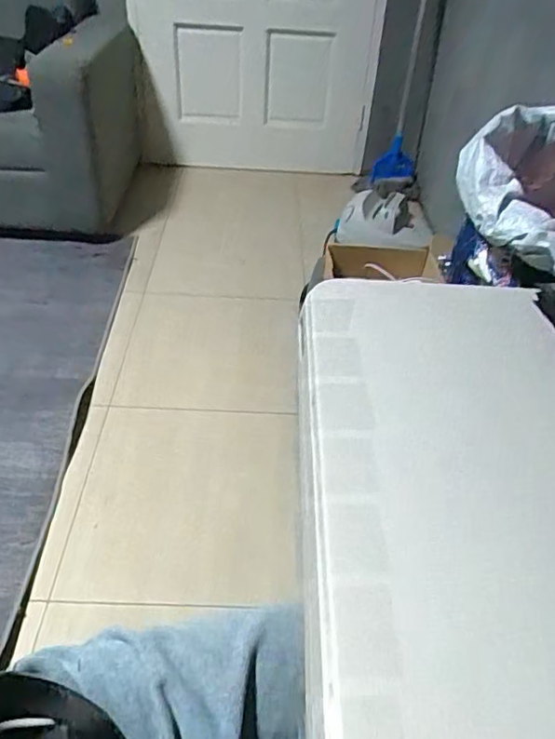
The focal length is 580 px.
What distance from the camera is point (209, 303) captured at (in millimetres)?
1854

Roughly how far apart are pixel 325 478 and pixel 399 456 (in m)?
0.054

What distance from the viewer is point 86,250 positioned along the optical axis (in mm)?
1992

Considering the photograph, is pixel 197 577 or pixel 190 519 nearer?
pixel 197 577

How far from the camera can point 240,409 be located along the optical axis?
1507 mm

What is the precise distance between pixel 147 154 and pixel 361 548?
2.617 metres

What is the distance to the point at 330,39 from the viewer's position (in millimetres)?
2409

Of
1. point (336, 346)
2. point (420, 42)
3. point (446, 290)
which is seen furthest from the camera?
point (420, 42)

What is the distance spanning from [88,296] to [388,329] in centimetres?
150.2

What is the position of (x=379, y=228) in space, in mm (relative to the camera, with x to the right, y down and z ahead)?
(276, -382, 1575)

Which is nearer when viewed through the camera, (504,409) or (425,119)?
(504,409)

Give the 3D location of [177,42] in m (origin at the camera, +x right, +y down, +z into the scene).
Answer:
(-0.408, -1.336, 2.377)

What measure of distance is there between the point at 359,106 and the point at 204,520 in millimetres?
2111

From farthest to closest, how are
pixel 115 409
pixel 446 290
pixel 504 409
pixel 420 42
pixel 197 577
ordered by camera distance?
1. pixel 420 42
2. pixel 115 409
3. pixel 197 577
4. pixel 446 290
5. pixel 504 409

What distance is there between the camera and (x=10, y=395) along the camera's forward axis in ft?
4.728

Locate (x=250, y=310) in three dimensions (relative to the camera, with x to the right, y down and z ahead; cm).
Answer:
(-8.5, -19.0, 187.0)

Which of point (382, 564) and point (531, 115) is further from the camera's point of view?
point (531, 115)

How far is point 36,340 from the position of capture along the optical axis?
1.617 m

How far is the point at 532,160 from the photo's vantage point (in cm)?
74.6

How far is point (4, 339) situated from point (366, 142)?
188.6cm

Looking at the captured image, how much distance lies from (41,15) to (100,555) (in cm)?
186.1

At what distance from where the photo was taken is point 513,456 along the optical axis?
1.319 feet

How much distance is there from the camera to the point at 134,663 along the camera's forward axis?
44.6 centimetres
